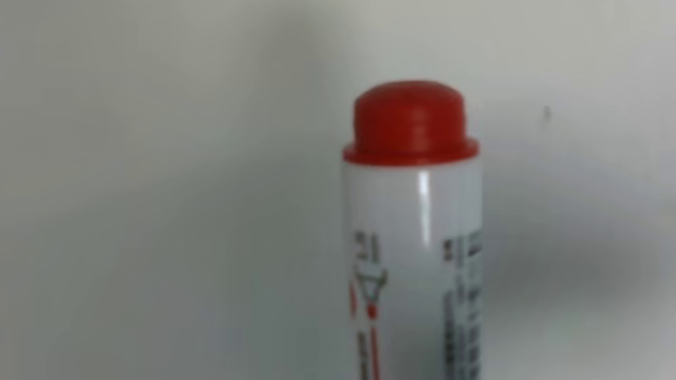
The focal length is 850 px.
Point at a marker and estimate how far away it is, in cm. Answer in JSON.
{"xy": [413, 188], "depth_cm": 9.0}
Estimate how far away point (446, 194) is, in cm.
9.1
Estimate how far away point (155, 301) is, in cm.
15.5
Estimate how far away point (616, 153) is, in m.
0.141
